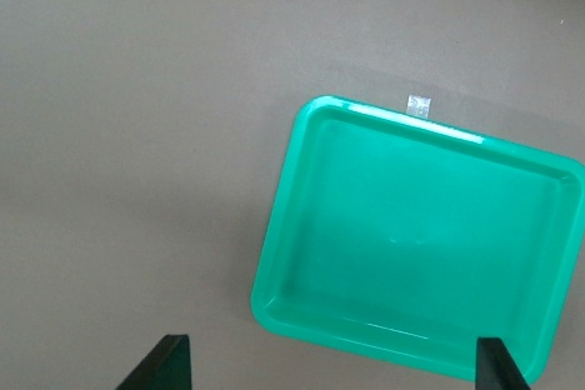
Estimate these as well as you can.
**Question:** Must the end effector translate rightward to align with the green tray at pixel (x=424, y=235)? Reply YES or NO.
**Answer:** YES

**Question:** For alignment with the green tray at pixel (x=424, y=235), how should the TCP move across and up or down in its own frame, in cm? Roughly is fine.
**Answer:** 8 cm to the right, 5 cm down

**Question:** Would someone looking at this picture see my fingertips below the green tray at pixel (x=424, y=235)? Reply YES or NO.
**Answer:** YES

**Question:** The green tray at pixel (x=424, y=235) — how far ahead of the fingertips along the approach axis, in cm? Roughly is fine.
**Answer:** about 38 cm

